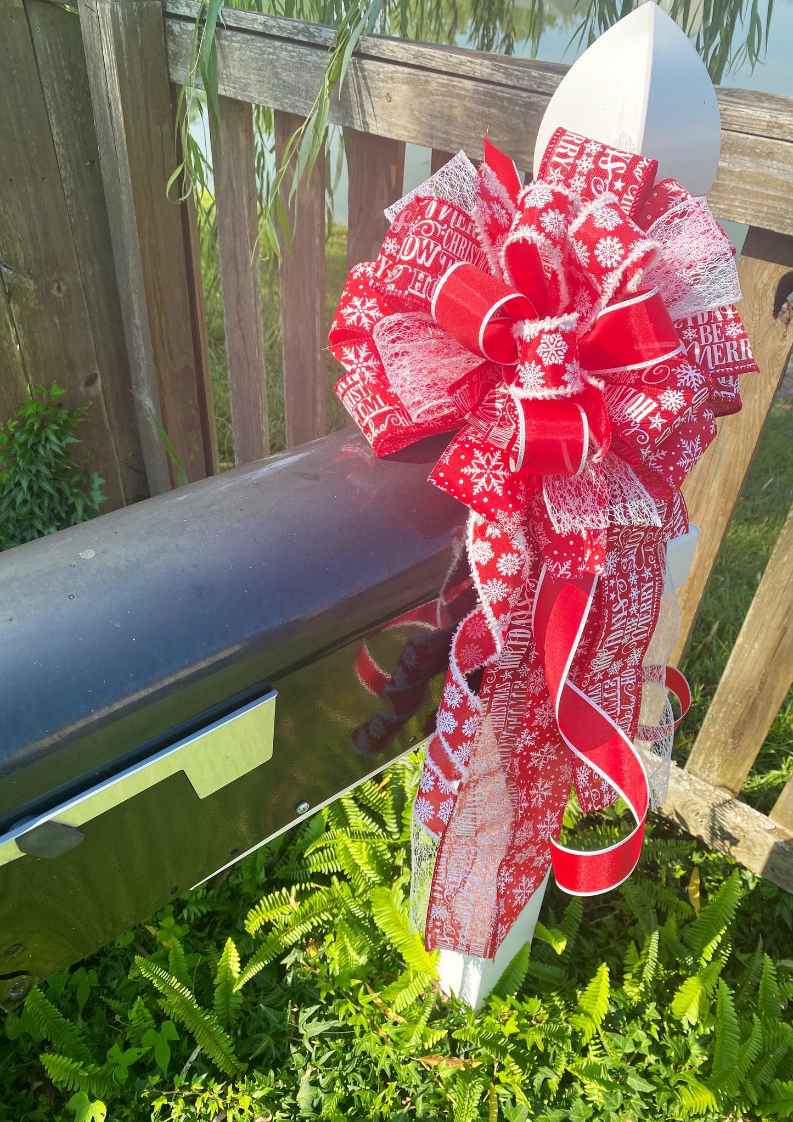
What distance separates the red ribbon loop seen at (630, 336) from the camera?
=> 76.8 cm
